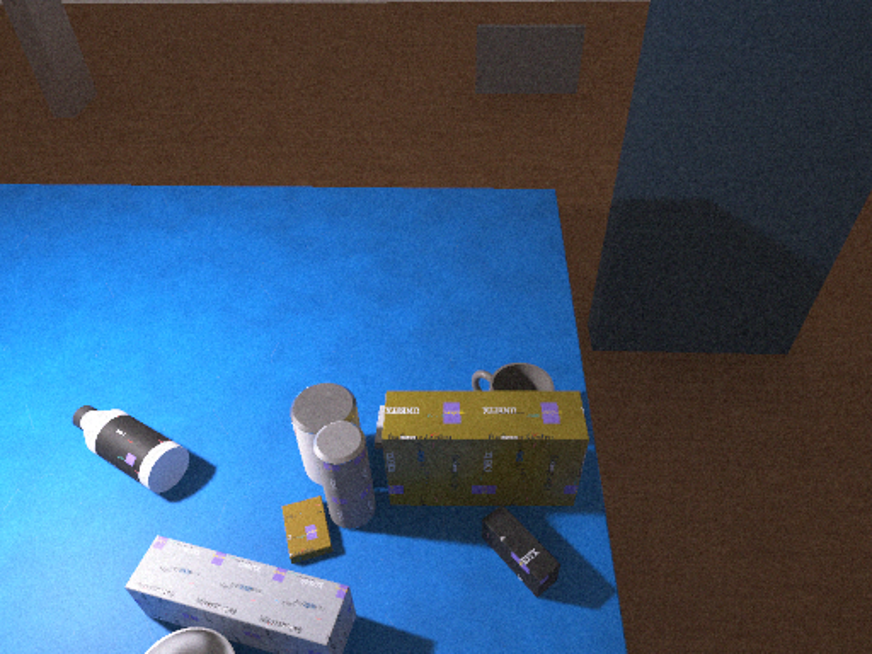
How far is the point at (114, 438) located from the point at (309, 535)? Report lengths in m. 0.26 metres
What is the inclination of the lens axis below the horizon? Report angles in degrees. 44°
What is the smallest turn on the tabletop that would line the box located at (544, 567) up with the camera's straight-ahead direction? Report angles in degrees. 37°
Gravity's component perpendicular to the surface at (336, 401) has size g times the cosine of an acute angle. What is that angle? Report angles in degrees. 0°
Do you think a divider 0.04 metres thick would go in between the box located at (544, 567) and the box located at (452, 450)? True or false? false
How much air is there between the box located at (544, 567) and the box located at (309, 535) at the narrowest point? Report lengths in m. 0.16 metres
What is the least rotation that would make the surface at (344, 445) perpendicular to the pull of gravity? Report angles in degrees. 1°
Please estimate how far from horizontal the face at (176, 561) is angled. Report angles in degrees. 0°
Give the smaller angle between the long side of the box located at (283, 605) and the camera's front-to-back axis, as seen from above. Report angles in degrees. 74°
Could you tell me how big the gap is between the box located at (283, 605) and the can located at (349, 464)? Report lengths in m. 0.09 metres
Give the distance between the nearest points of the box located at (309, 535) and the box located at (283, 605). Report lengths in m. 0.03 metres
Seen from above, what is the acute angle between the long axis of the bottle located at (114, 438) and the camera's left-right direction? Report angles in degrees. 31°
